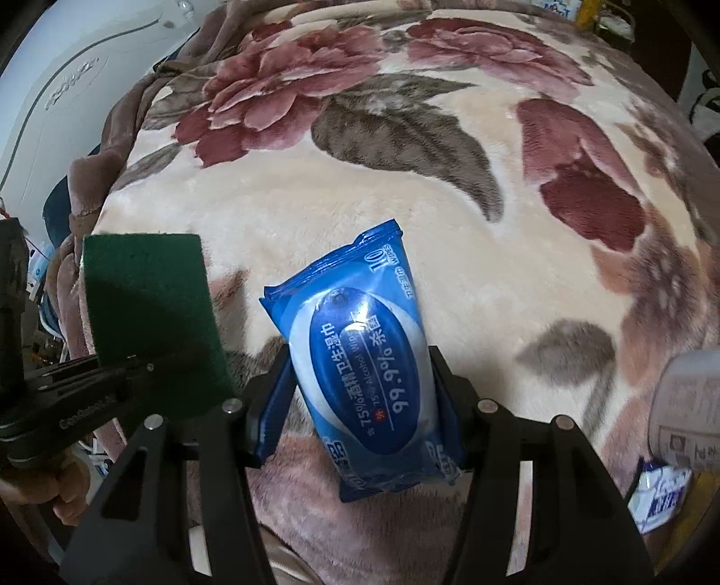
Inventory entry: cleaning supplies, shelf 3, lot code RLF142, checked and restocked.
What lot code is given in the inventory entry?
RLF142

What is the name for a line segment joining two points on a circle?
A chord

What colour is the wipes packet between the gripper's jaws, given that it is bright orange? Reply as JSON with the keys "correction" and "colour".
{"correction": "The wipes packet is not orange.", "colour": "blue"}

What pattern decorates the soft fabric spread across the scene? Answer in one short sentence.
It has large pink and dark red flowers with grey-brown leaves on a cream background.

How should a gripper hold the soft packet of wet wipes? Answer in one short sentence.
Grip it gently around the middle so that it doesn't burst or get squeezed out of shape.

How far from the camera would you say the surface at column 509, row 478 is?
approx. 4.7 cm

Which is farther from the spot the photo was taken from, the surface at column 505, row 222 or the plush floral blanket at column 405, row 180?
the plush floral blanket at column 405, row 180

How much is the distance from the plush floral blanket at column 405, row 180 to the surface at column 429, row 314?
approx. 12.8 cm

